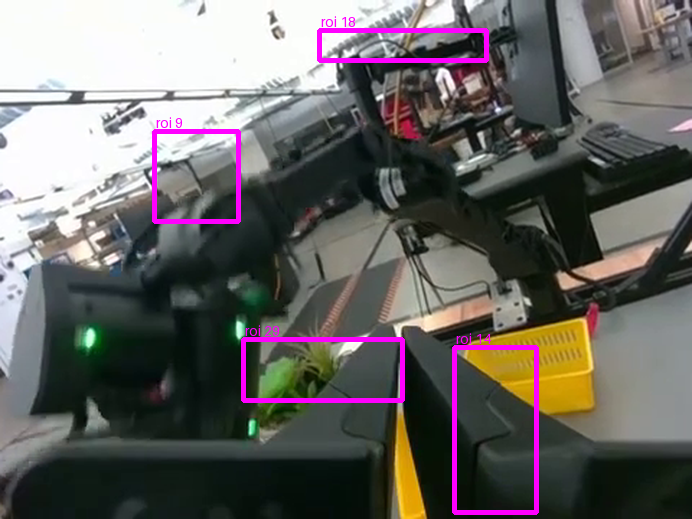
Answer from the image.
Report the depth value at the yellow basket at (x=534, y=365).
about 23 inches

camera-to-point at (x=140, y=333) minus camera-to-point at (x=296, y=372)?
about -11 inches

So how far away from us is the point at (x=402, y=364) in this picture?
about 4 inches

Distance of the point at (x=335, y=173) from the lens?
about 15 inches

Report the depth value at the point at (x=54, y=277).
about 9 inches

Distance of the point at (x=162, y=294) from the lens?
about 11 inches

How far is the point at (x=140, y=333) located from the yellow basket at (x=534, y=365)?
about 20 inches

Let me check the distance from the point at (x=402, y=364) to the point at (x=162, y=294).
about 9 inches

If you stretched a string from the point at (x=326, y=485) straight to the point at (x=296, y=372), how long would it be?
about 21 inches

